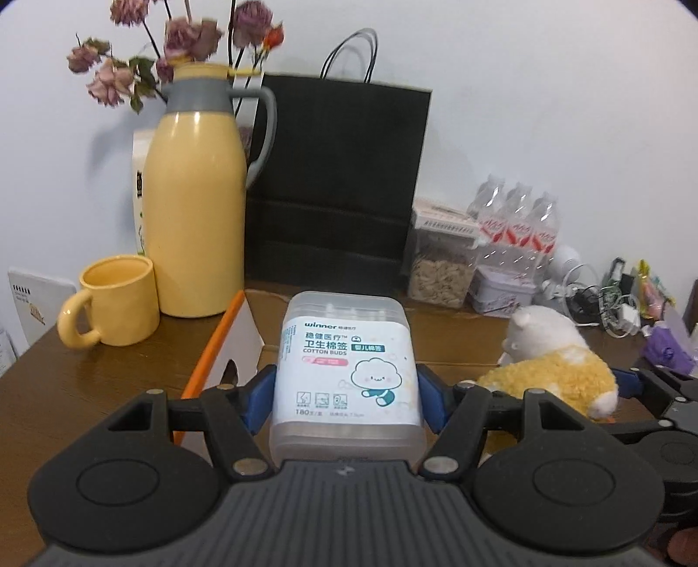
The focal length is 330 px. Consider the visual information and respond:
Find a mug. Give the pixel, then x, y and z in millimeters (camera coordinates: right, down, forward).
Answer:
(116,300), at (-244, 10, 281)

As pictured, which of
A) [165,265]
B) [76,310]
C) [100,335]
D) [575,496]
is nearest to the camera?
[575,496]

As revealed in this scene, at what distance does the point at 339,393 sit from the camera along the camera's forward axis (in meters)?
0.114

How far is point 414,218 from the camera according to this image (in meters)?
0.437

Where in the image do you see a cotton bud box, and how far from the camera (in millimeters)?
(346, 362), 125 millimeters

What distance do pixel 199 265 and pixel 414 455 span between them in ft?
1.093

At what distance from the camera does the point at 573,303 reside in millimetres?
586

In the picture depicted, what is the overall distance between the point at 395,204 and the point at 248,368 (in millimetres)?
307

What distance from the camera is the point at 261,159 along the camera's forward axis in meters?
0.347

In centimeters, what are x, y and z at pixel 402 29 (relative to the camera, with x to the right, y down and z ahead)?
(9.7, -46.1, 43.1)

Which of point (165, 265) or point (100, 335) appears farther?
point (165, 265)

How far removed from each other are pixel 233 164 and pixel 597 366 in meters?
0.392

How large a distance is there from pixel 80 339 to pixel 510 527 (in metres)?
0.379

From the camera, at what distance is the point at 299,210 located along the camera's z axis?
47.3cm

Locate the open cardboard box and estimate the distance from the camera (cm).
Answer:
[230, 349], 25.8 cm

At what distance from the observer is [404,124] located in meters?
0.411

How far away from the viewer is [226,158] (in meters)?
0.333

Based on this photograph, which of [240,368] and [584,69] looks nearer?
[240,368]

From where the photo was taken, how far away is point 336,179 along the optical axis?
1.494 feet

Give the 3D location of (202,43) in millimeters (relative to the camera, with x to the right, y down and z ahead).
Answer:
(-185, -315, 294)
